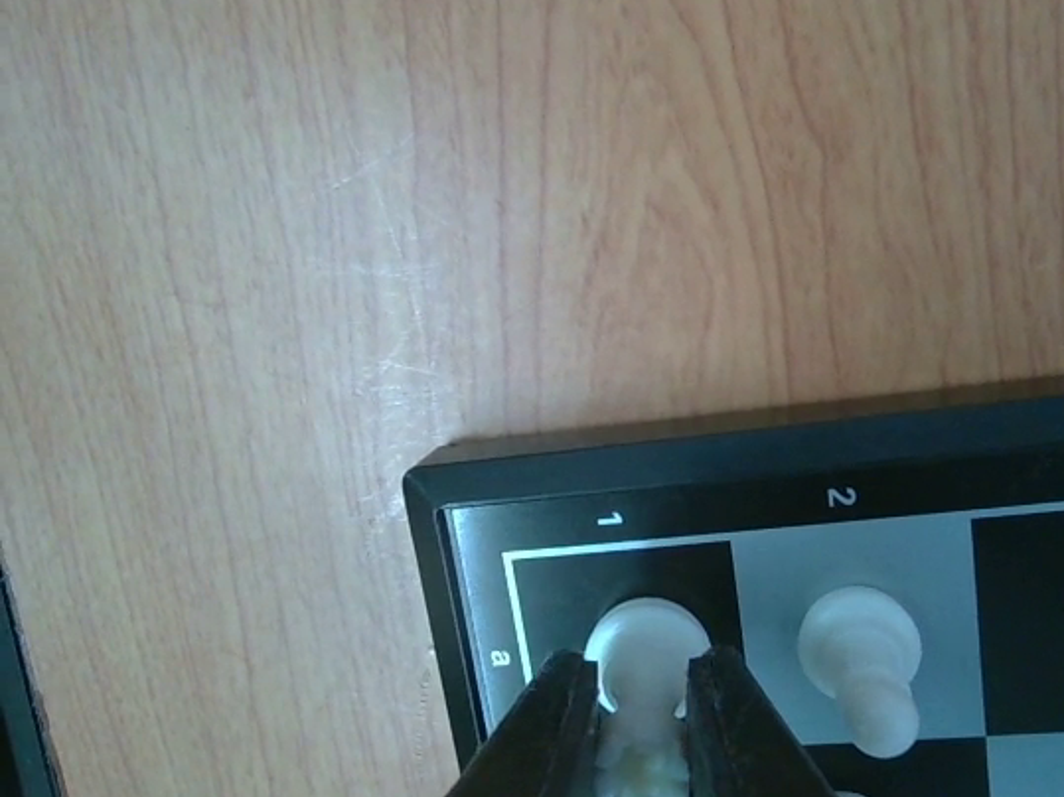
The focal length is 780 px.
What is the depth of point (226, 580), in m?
0.138
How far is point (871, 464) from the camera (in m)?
0.102
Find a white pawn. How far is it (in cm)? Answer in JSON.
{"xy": [857, 636], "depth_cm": 10.0}
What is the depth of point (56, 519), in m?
0.141
